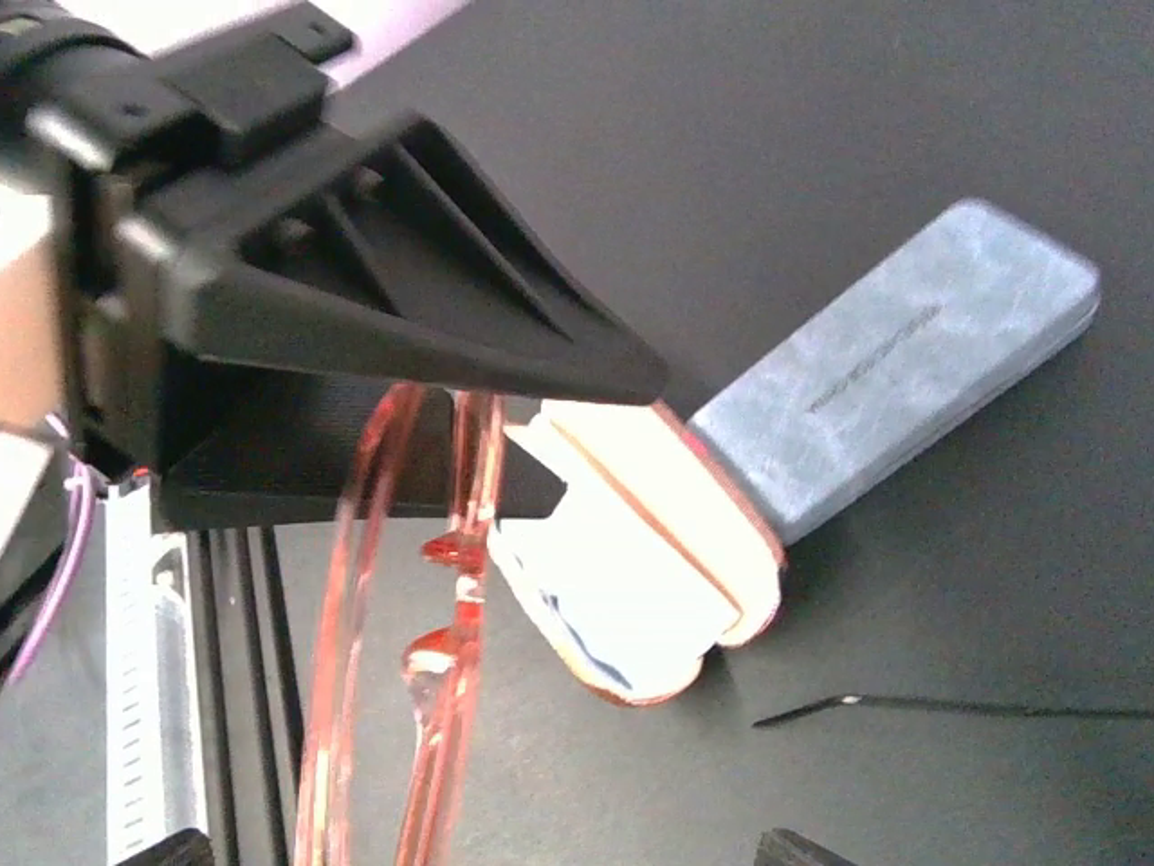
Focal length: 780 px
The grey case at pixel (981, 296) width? 7.1 centimeters
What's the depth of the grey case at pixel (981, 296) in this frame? 31.0 centimeters
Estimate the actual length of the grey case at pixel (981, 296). 15.5 centimeters
